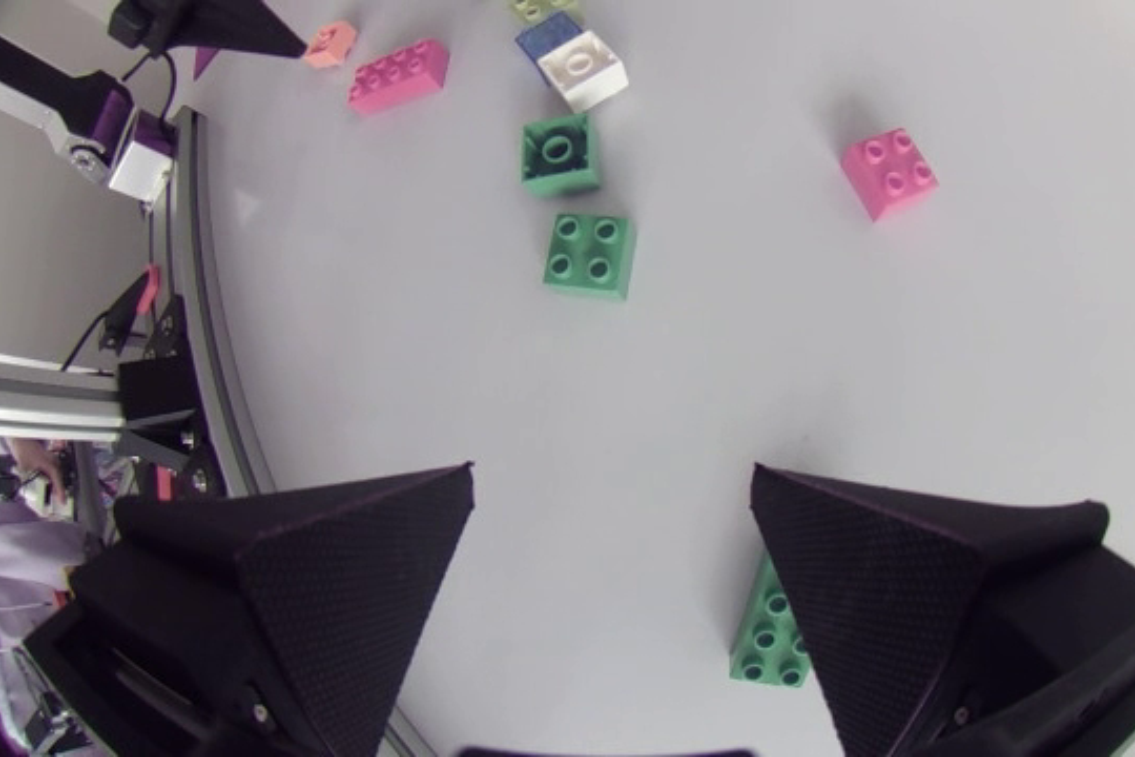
If you scanned the image starting at its left edge, which would you reach last, the small green brick at <770, 661> or the square green brick at <587, 270>? The small green brick
If something struck the small green brick at <770, 661> on its right as seen in the photo, would the small green brick at <770, 661> move toward the middle or the edge of the frame? The middle
If the square green brick at <587, 270> stays put and the small pink brick at <885, 169> is nudged so they separate, which way is the small pink brick at <885, 169> nudged, right or left, as the camera sees it? Right
